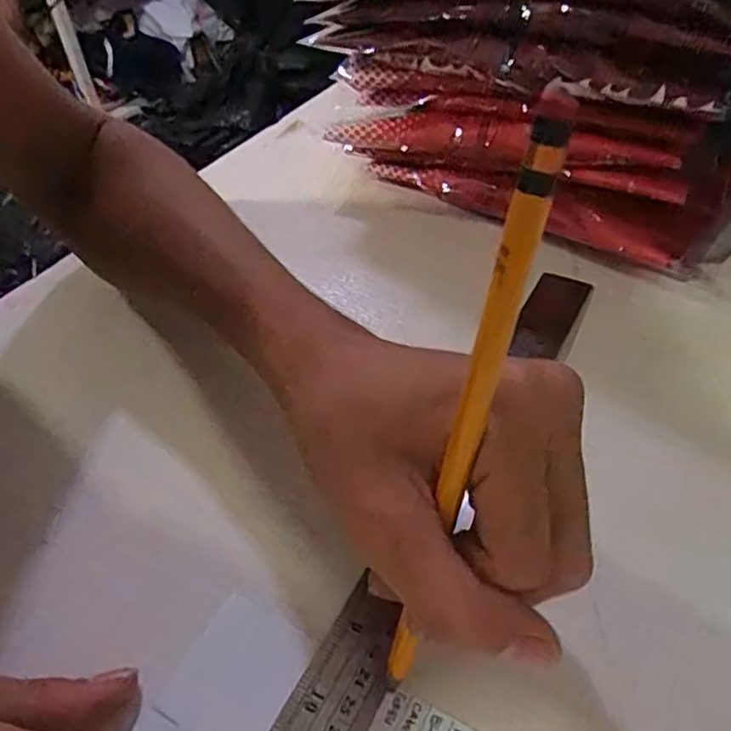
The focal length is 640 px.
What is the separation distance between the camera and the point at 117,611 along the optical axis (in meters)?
0.245

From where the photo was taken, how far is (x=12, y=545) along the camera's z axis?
0.266 meters

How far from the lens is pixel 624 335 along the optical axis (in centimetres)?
33.3

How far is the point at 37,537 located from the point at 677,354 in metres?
0.307

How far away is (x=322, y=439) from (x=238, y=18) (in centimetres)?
211.0

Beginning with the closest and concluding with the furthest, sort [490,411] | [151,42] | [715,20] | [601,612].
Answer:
[490,411]
[601,612]
[715,20]
[151,42]

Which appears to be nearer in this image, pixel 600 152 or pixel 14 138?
pixel 14 138

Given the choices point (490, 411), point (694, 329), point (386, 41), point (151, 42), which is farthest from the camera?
point (151, 42)

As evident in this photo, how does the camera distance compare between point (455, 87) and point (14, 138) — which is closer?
point (14, 138)

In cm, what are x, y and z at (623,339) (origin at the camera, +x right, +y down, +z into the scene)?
(13.3, -1.3, 33.2)

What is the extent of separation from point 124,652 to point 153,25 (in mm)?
2203

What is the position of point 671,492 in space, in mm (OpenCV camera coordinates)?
(126, 52, 265)

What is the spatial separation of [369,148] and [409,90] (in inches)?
1.79

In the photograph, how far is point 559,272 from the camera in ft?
1.195

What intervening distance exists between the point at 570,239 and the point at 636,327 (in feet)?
0.223

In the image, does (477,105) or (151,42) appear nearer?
(477,105)

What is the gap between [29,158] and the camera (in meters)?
0.301

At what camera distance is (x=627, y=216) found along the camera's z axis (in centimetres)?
37.0

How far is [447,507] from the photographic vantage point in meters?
0.165

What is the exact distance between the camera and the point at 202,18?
77.47 inches

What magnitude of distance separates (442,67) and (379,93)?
0.061m

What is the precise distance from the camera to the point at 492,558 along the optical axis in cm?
15.9

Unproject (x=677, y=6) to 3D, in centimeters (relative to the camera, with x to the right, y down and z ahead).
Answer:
(14.1, -16.2, 29.0)
